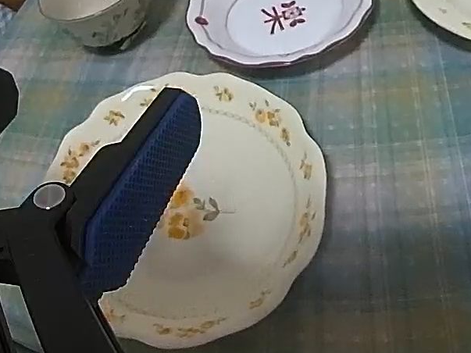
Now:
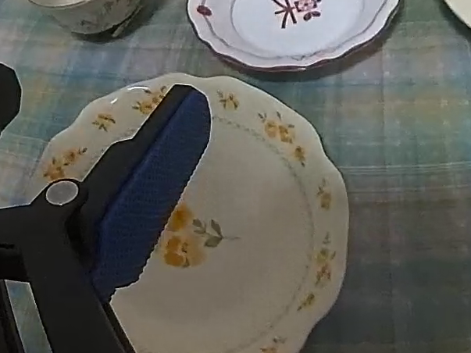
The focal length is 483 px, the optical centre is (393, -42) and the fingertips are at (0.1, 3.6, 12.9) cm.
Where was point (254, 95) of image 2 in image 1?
[245, 87]
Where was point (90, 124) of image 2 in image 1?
[102, 120]
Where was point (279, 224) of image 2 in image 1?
[267, 196]
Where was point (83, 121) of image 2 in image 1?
[95, 118]
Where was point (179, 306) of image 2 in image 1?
[179, 271]
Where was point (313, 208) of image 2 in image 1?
[297, 179]
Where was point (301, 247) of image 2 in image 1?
[287, 213]
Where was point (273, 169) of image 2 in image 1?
[262, 149]
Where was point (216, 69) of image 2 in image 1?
[213, 69]
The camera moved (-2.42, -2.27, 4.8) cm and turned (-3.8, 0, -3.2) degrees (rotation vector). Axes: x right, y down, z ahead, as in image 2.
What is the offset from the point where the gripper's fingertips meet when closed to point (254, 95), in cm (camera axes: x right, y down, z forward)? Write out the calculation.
Match in image 1: (245, 87)
Lens distortion: noticeable, but triangulation still works here
Without the rotation = (245, 87) rotated by (3.8, 0, 3.2) degrees = (241, 45)
Parallax in y = 45 - 95 = -50 px
Pixels from centre = 45 - (-42) = 87 px
Depth = (focal length · move down - pixels from centre · move ahead) / parallax = (483 · (-2.27) - 87 · 4.8) / (-50) = (-1096.41 - 417.6) / (-50) = -1514.01 / (-50) = 30.3 cm
Right of the camera ≈ -9.3 cm
Down from the camera ≈ 9.2 cm
Offset = (right, down, depth) - fingertips = (-9.3, 9.2, 30.3) - (0.1, 3.6, 12.9) = (-9.4, 5.6, 17.4) cm
Would the fingertips close on that exact spot? no
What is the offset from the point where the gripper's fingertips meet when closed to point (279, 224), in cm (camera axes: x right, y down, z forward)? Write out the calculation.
Match in image 1: (267, 196)
Lens distortion: too large to triangulate
Estimated depth ≈ 25.0 cm
Right of the camera ≈ -6.8 cm
Down from the camera ≈ 15.8 cm
Offset = (right, down, depth) - fingertips = (-6.8, 15.8, 25.0) - (0.1, 3.6, 12.9) = (-6.9, 12.2, 12.1) cm
Would the fingertips close on that exact spot? no
